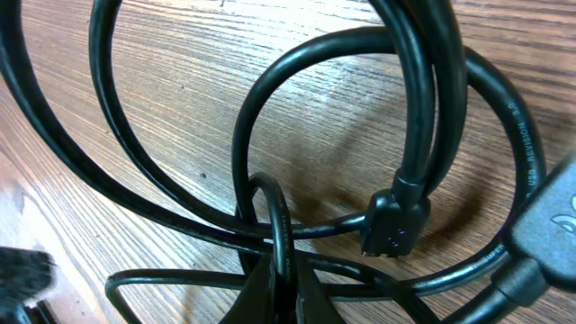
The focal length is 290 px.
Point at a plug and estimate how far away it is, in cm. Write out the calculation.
Pixel: (397, 215)
Edges: (368, 208), (421, 231)
Size in the image = sqrt((421 - 368)^2 + (231 - 208)^2) = 58 px
Physical size ≈ 1.6 cm
Depth = focal length * physical size / size in the image = 290 * 1.6 / 58 = 8.0 cm
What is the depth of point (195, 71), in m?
0.15
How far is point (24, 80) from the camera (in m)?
0.07
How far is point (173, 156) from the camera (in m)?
0.17
